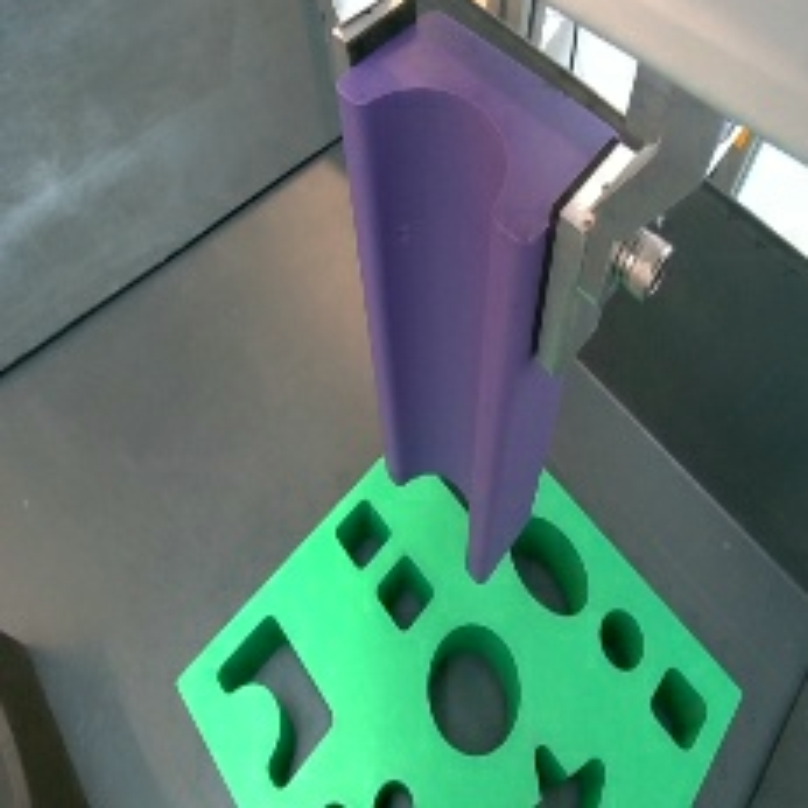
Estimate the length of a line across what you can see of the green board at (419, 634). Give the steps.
Physical size ≈ 27.6 cm
Endpoints: (218, 634), (690, 634)
Apparent size = 690 − 218 = 472 px
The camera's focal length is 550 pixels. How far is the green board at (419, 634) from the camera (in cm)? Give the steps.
Distance = focal length × physical size / apparent size = 550 × 27.6 / 472 = 32.2 cm
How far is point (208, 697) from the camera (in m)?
0.297
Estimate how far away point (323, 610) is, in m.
0.320
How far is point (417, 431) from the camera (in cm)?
20.8
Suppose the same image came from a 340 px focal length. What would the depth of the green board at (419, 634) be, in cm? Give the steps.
Distance = focal length × physical size / apparent size = 340 × 27.6 / 472 = 19.9 cm
